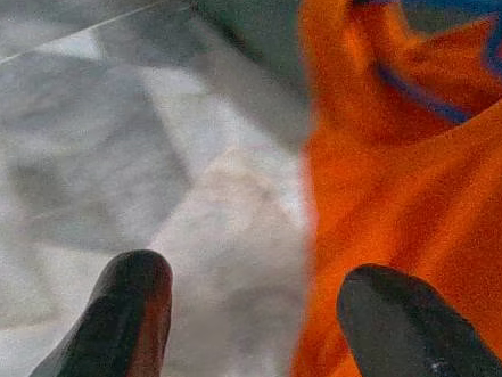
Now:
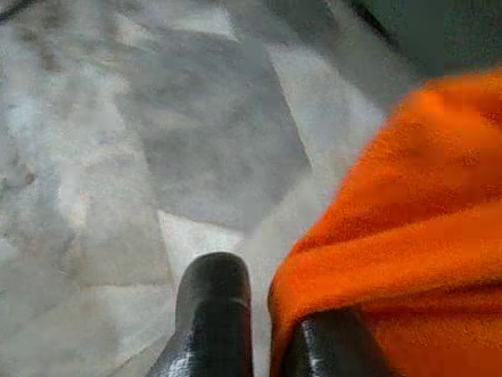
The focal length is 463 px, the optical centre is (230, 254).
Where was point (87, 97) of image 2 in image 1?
out of view
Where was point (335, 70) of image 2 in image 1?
[206, 89]
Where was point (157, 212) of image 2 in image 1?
[34, 244]
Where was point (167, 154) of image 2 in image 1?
[40, 182]
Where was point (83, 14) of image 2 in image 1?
out of view
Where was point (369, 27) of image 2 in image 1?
[234, 48]
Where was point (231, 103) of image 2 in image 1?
[105, 125]
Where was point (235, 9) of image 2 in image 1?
[99, 32]
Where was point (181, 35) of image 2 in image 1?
[44, 59]
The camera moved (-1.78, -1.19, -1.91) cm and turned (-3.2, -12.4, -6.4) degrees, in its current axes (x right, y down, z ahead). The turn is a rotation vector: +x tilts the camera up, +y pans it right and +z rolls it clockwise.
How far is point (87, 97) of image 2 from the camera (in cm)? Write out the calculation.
In image 1: out of view, so can't triangulate
Estimated depth ≈ 95.1 cm
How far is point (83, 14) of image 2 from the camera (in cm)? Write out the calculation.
In image 1: out of view, so can't triangulate
Estimated depth ≈ 104.0 cm
